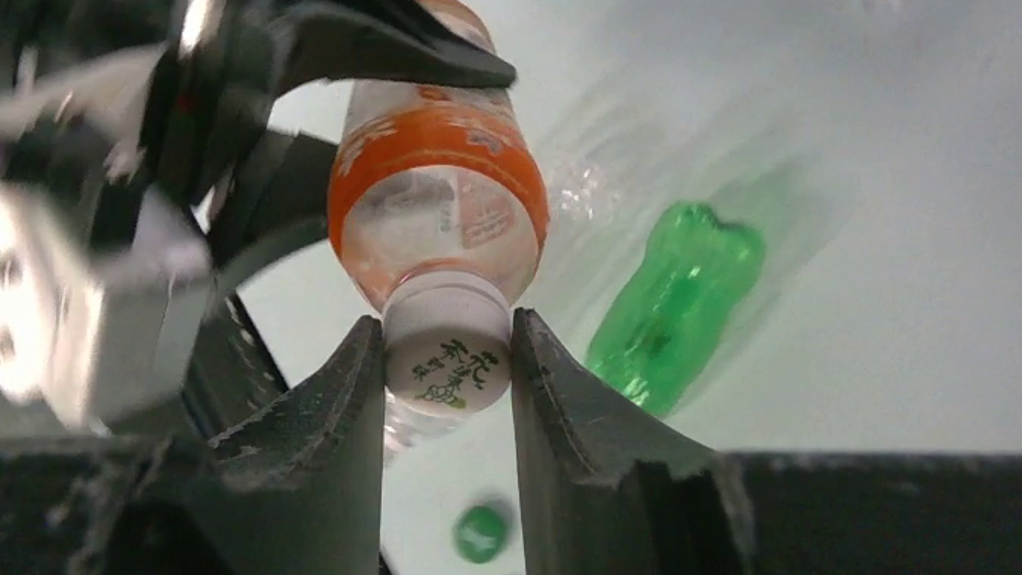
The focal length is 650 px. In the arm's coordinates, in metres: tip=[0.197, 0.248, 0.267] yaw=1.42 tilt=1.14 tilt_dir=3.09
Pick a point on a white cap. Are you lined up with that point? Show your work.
White cap: at (445, 318)
Where the gripper would land, going straight down: (450, 322)
Gap right in the image: about 0.003 m
Gap up in the image: about -0.002 m
Image right, in the arm's axes = (cos(yaw), sin(yaw)) = (cos(1.42), sin(1.42)) = (0.150, 0.989)
Image up, in the arm's axes = (-sin(yaw), cos(yaw)) = (-0.989, 0.150)
Move = gap right * image right + gap up * image up = 0.003 * (0.150, 0.989) + (-0.002) * (-0.989, 0.150) = (0.002, 0.003) m
New position = tip + move = (0.197, 0.248) + (0.002, 0.003) = (0.199, 0.251) m
Distance to move = sqrt(0.002^2 + 0.003^2) = 0.004 m
Lined up (within 0.02 m)? 0.004 < 0.02, so yes
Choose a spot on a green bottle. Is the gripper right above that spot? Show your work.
Green bottle: at (654, 341)
Where the gripper would land, going straight down: (450, 322)
Gap right in the image: about 0.061 m
Gap up in the image: about 0.015 m (measured in the arm's xy plane; from this camera angle, the point appears below the landing spot)
Image right, in the arm's axes = (cos(yaw), sin(yaw)) = (cos(1.42), sin(1.42)) = (0.150, 0.989)
Image up, in the arm's axes = (-sin(yaw), cos(yaw)) = (-0.989, 0.150)
Move = gap right * image right + gap up * image up = 0.061 * (0.150, 0.989) + 0.015 * (-0.989, 0.150) = (-0.006, 0.063) m
New position = tip + move = (0.197, 0.248) + (-0.006, 0.063) = (0.191, 0.311) m
Distance to move = sqrt((-0.006)^2 + 0.063^2) = 0.063 m
Lined up (within 0.02 m)? 0.063 >= 0.02, so no
